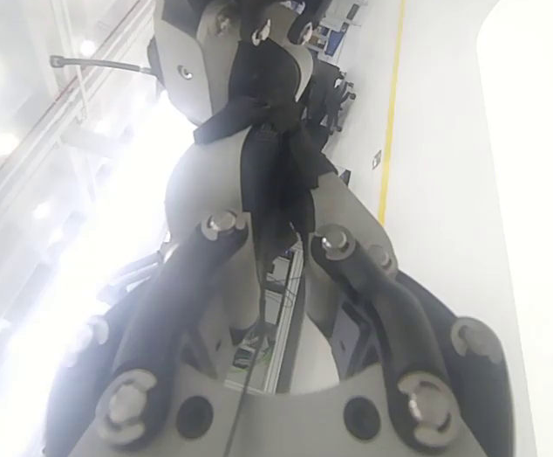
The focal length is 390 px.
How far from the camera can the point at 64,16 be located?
8.902 m

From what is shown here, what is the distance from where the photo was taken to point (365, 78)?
3876 millimetres

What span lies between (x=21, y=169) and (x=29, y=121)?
131.1 cm

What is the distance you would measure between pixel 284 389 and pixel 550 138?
3127 mm

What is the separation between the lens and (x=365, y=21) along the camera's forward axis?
15.494ft

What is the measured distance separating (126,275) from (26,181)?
361.68 inches

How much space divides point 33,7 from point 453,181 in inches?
403.43

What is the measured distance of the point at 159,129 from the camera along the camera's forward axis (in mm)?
10312

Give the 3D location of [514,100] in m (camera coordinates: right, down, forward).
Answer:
(0.314, -0.170, 0.482)

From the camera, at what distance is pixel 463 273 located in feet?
5.187

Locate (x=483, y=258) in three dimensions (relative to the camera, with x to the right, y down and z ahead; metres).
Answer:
(0.777, 0.091, 1.504)

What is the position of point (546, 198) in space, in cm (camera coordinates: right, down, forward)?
(28.1, -3.5, 40.3)

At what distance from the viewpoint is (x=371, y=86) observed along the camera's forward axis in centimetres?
360.7

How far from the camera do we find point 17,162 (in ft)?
33.790

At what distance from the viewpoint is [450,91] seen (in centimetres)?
206.7

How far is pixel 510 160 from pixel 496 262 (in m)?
1.102

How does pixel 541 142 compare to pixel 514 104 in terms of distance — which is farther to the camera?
pixel 514 104

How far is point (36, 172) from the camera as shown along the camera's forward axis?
11.018 metres

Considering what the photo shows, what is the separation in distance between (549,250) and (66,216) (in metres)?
13.906
